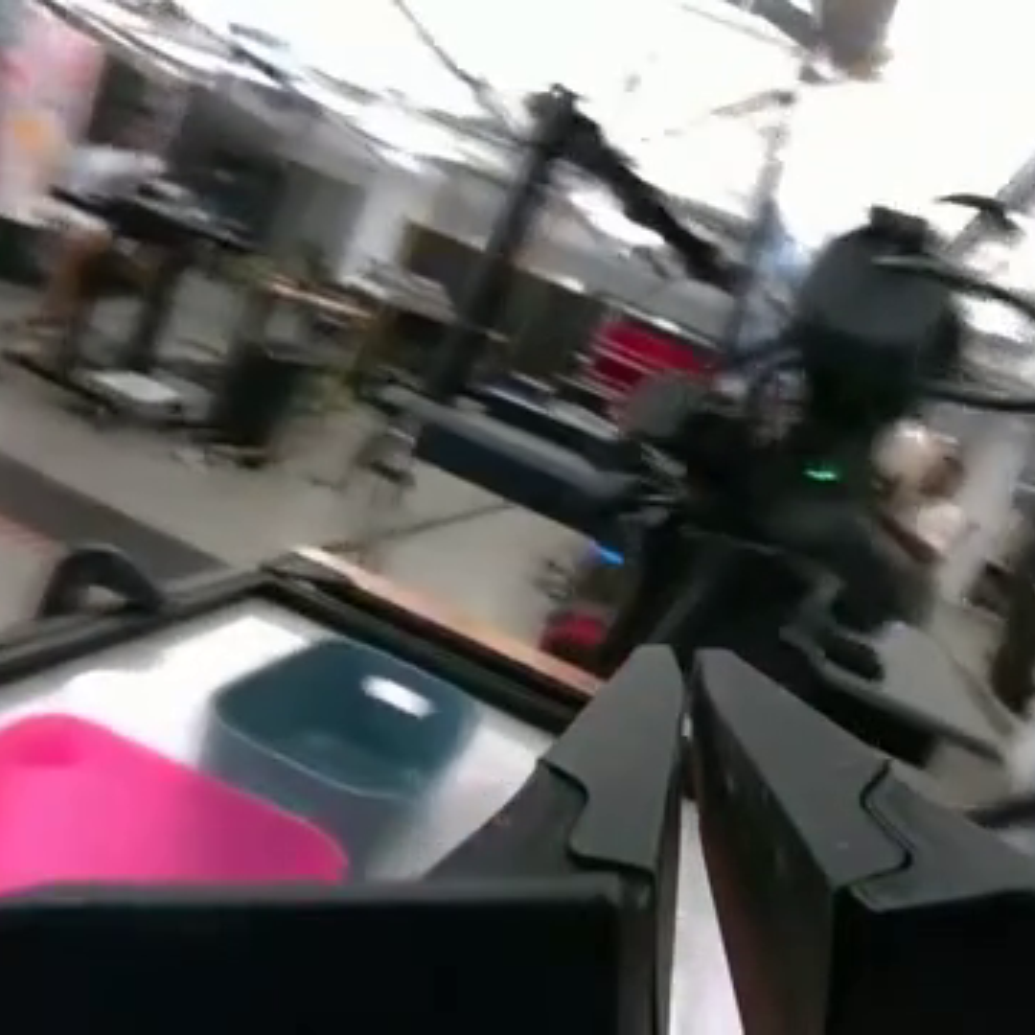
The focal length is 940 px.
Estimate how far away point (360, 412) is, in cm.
557.4
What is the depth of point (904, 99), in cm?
338.7
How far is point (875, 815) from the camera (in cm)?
6.7
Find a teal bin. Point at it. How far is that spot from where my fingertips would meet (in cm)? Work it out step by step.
Where the fingertips would meet: pixel (689, 689), depth ≈ 11.0 cm
Teal bin: pixel (337, 731), depth ≈ 53.0 cm
Forward = object depth - fingertip depth = 53.0 - 11.0 = 42.0 cm
Right of the fingertips ≈ -16.1 cm
Down from the fingertips ≈ 9.8 cm
Total distance = √(forward² + right² + down²) = √(42.0² + (-16.1)² + 9.8²) = 46.0 cm
